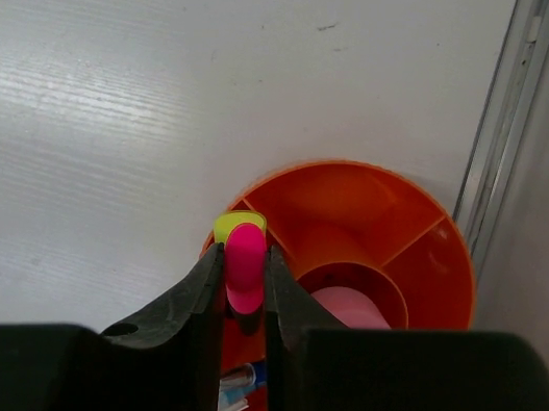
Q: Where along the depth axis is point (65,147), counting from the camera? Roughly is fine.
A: 0.29m
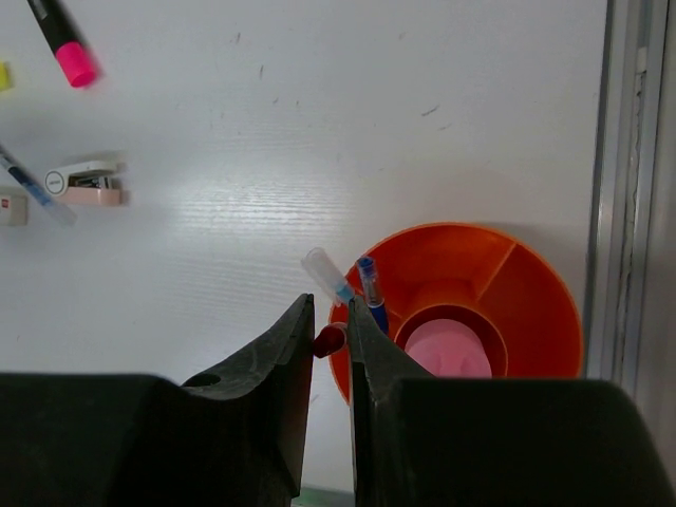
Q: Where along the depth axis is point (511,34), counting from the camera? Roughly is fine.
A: 0.31m
